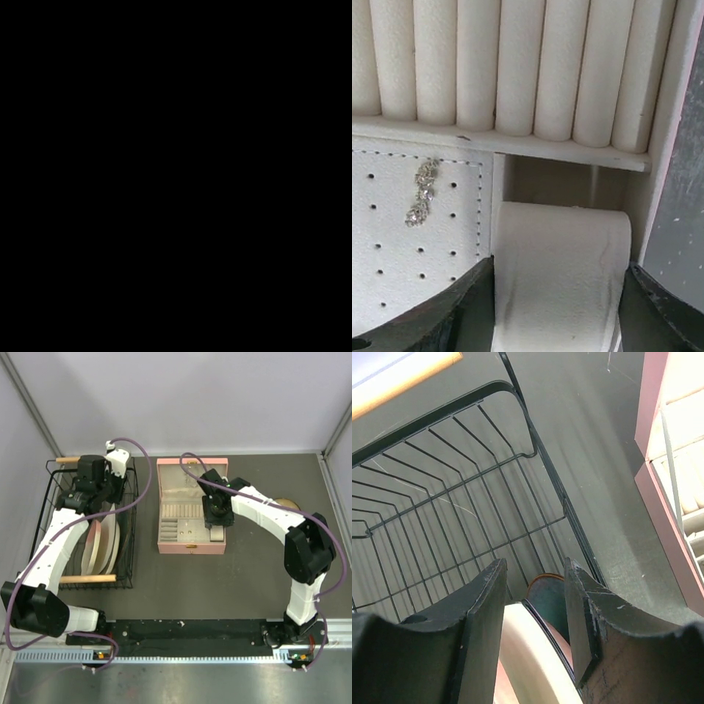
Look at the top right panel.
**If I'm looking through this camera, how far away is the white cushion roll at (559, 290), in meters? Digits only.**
0.133

